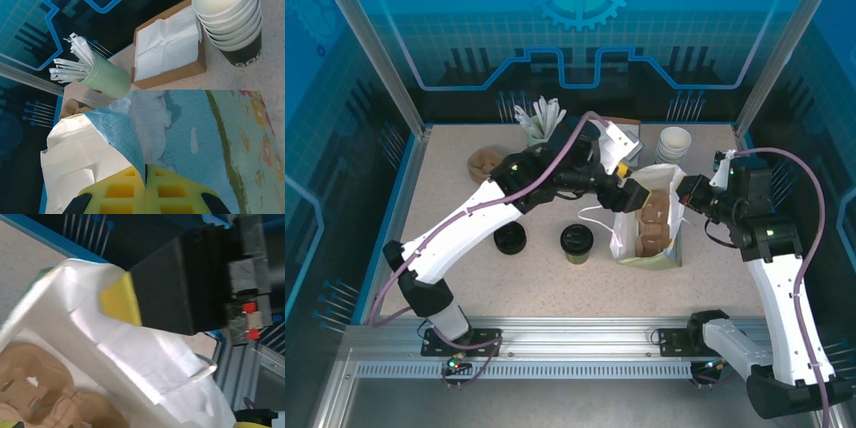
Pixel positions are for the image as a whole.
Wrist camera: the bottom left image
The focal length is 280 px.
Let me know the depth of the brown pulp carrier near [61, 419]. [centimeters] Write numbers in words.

thirty-five centimetres

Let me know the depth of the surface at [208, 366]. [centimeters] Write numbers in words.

twenty centimetres

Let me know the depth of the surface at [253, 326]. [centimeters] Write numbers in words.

fifteen centimetres

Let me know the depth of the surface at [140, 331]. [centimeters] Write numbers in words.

twenty centimetres

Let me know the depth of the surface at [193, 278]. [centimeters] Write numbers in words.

seventeen centimetres

